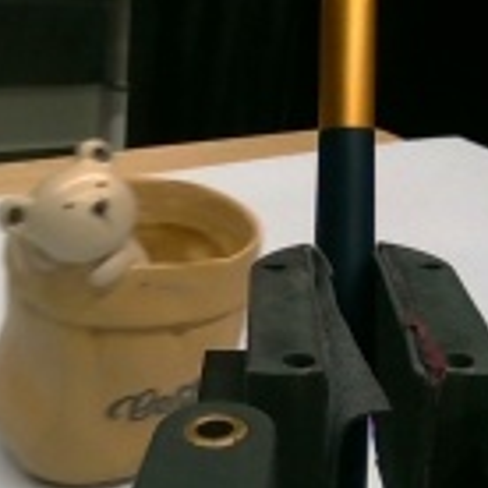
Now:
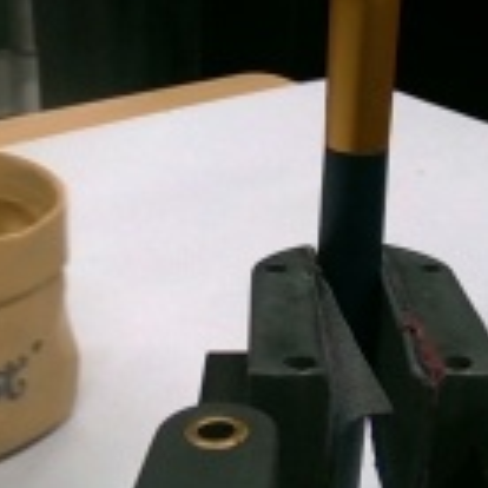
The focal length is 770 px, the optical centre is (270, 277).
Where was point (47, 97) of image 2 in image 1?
[133, 131]
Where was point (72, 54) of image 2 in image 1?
[160, 93]
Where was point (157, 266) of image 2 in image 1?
hidden
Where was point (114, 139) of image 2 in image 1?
[241, 179]
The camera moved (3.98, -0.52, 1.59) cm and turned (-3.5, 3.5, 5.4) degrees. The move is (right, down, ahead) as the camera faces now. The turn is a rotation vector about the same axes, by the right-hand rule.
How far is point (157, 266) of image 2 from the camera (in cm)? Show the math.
Match in image 1: hidden, so can't triangulate
Estimated depth ≈ 34.6 cm
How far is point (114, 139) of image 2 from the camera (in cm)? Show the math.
Match in image 1: (241, 179)
Lens distortion: small
With the camera's turn undone = (241, 179) rotated by (3.5, -3.5, -5.4) degrees = (182, 136)
Parallax in x = 182 - 114 = 68 px
Pixels from centre = 182 - 270 = -88 px
Depth = (focal length · move right - pixels from centre · move ahead) / parallax = (770 · 3.98 - (-88) · 1.59) / 68 = (3064.6 - (-139.92)) / 68 = 3204.52 / 68 = 47.1 cm
